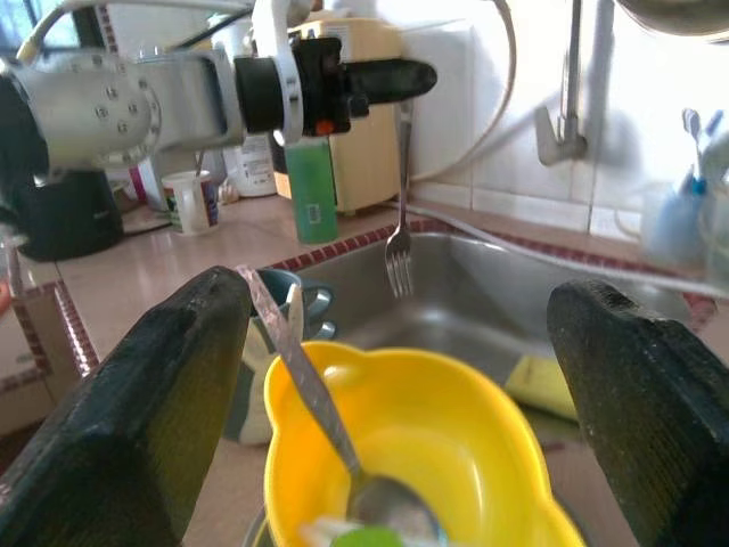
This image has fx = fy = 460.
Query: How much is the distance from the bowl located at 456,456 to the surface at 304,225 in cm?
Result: 47.8 cm.
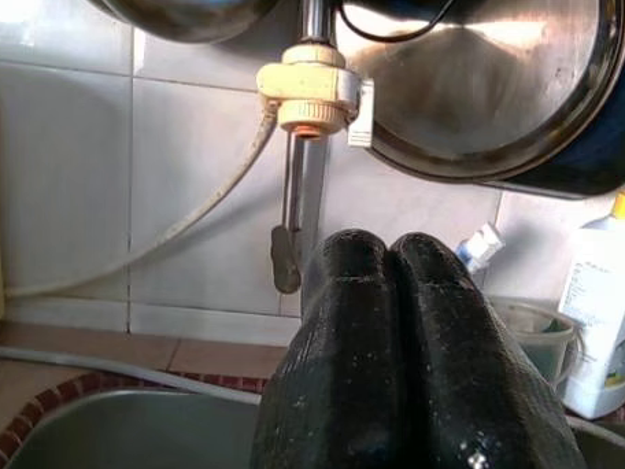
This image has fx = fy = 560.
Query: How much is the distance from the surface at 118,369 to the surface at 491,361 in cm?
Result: 53.9 cm.
